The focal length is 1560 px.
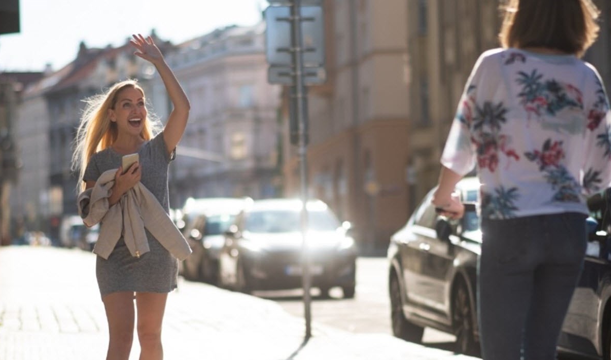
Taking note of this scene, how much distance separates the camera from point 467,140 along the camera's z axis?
520cm

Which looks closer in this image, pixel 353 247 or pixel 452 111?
pixel 353 247

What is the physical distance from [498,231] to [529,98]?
0.45m

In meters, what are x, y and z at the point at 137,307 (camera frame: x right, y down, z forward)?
(-0.80, 0.61, 7.43)

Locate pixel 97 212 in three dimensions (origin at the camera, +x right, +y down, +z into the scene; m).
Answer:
(-0.97, 0.15, 7.25)

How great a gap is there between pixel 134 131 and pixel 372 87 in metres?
62.1

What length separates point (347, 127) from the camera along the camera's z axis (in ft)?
244

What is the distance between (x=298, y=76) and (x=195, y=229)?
64.2ft

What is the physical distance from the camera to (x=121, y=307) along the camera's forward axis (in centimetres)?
734

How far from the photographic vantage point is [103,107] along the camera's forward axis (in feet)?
24.8

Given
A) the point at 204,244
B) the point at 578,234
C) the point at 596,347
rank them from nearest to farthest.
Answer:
1. the point at 578,234
2. the point at 596,347
3. the point at 204,244

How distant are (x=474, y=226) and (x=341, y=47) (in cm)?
6465

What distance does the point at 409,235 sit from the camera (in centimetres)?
1477

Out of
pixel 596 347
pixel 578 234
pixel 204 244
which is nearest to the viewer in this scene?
pixel 578 234

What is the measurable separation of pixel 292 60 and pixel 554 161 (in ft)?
33.7

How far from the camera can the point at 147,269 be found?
7.35 meters

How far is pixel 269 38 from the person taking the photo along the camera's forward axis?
1525 cm

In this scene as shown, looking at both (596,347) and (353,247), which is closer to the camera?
(596,347)

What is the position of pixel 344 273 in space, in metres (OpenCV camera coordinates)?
(0.60, 1.45, 24.31)

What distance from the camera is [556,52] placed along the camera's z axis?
519 centimetres

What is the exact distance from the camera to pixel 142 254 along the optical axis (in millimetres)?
7315

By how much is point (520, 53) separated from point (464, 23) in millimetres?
49090

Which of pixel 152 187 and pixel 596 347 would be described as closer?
pixel 152 187
